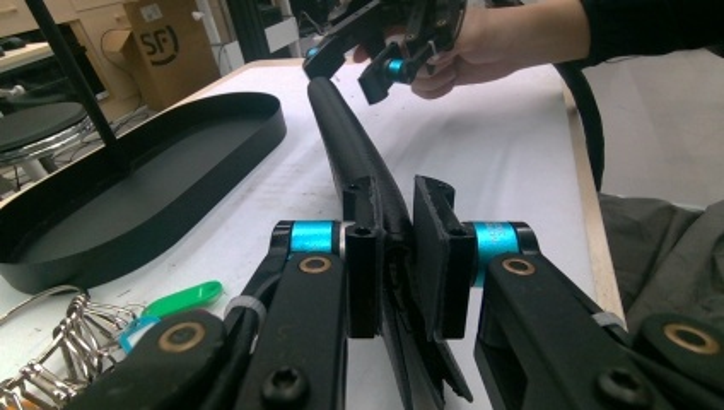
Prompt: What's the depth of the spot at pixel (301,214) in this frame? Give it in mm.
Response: 289mm

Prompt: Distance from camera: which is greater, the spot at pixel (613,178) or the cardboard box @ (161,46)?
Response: the cardboard box @ (161,46)

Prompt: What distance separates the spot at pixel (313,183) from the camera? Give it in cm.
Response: 32.3cm

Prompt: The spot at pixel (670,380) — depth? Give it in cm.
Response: 5.0cm

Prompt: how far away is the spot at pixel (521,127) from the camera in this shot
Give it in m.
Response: 0.354m

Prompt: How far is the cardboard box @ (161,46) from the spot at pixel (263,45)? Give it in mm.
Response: 1314mm

